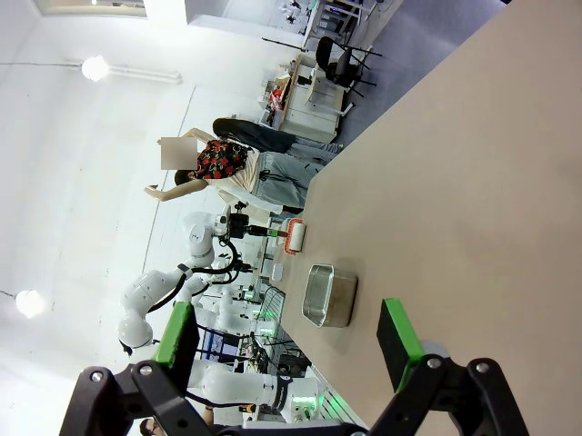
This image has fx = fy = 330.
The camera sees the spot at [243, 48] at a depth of 353 cm.
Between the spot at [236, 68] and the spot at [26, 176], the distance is 330 cm.
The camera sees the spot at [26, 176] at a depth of 347 cm.
